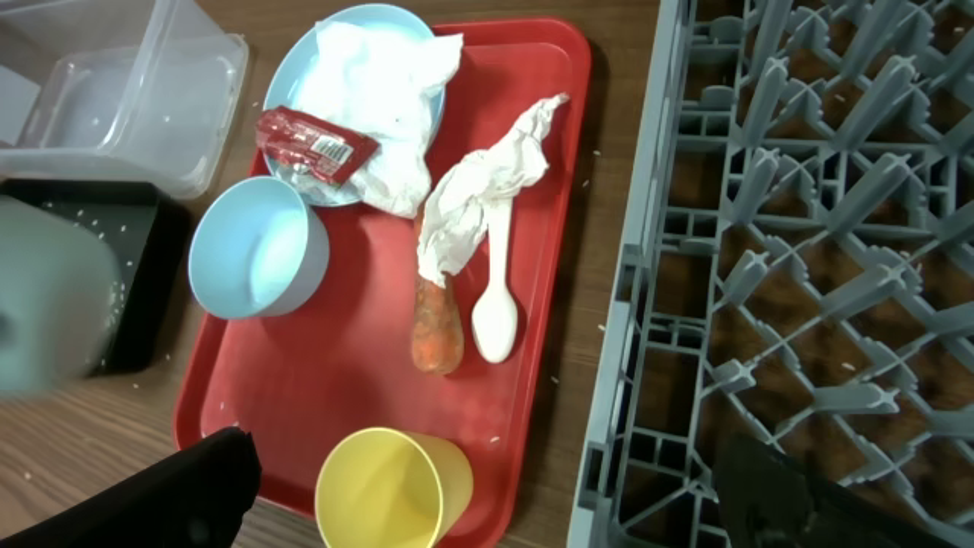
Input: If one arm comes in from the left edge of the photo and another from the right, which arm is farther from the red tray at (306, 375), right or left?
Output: right
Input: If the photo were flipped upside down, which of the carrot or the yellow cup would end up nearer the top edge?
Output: the yellow cup
